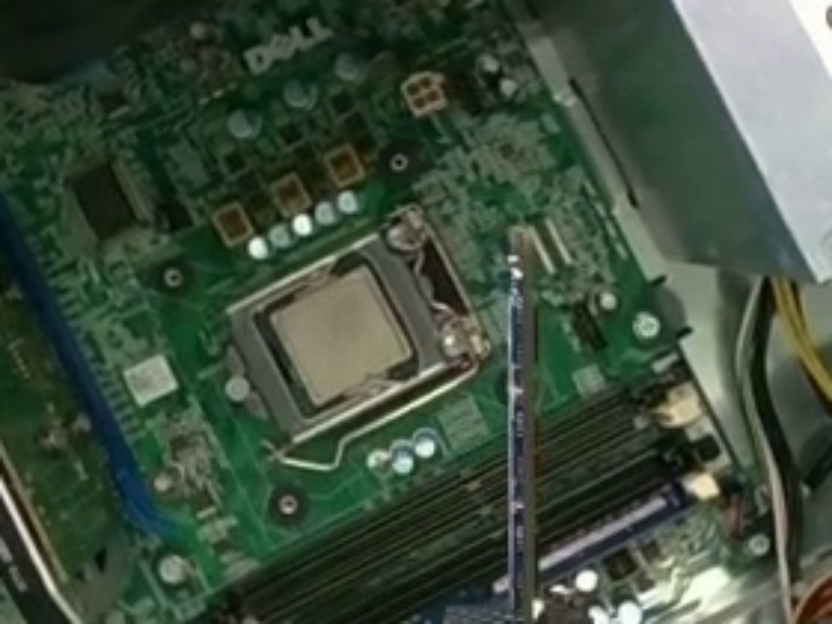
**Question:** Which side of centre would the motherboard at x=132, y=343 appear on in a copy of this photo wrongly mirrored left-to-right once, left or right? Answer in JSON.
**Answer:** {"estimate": "right"}

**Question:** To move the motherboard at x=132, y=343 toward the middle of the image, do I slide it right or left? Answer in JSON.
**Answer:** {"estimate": "right"}

